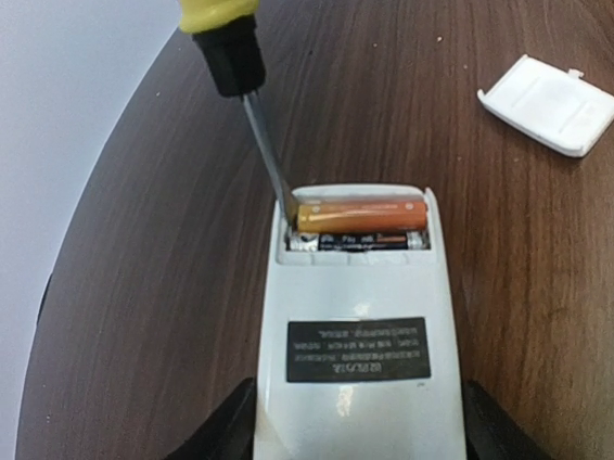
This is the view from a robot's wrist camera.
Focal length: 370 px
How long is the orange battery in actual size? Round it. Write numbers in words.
four centimetres
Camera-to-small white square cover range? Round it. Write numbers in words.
twelve centimetres
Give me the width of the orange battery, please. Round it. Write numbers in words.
one centimetre
